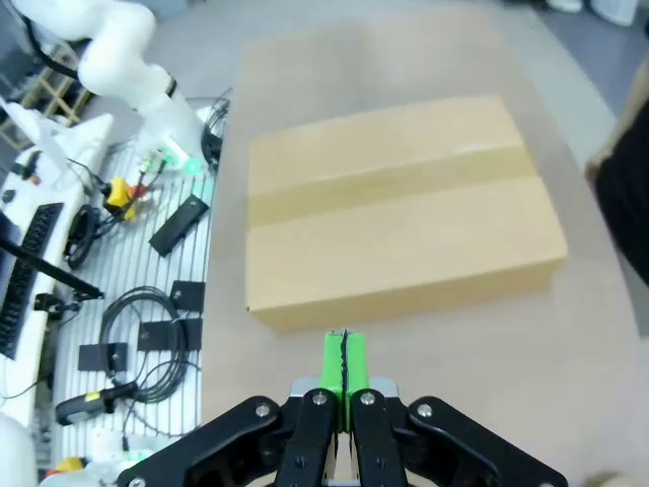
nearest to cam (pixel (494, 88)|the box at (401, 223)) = The box at (401, 223)
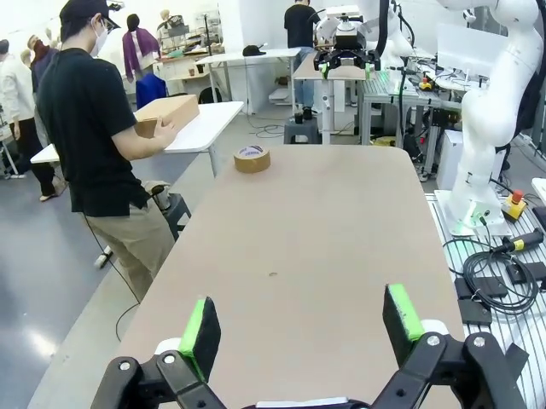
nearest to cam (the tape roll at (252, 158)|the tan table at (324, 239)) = The tan table
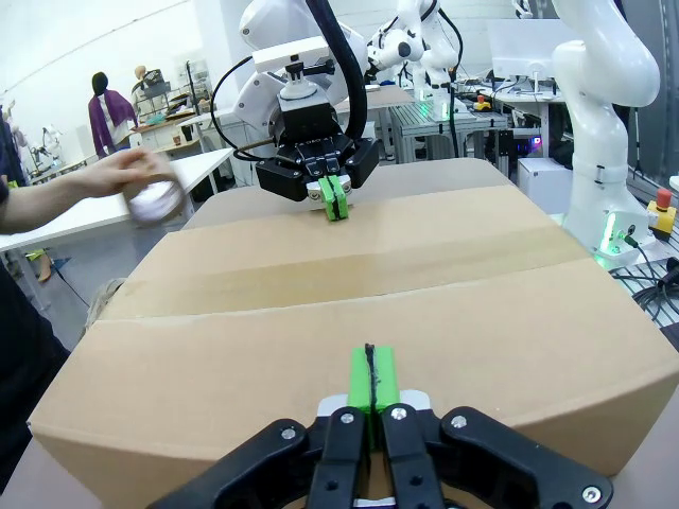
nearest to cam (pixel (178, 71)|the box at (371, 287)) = The box at (371, 287)
